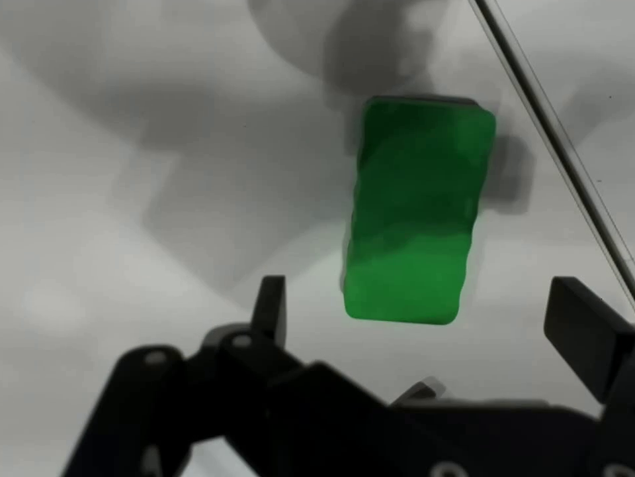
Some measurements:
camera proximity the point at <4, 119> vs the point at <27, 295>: The point at <4, 119>.
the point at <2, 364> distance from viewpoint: 27.1 cm.
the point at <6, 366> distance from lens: 27.2 cm.
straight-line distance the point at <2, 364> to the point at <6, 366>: 0.2 cm.
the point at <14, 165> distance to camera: 22.9 cm.
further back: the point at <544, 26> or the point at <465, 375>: The point at <465, 375>.
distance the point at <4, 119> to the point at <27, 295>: 9.0 cm.
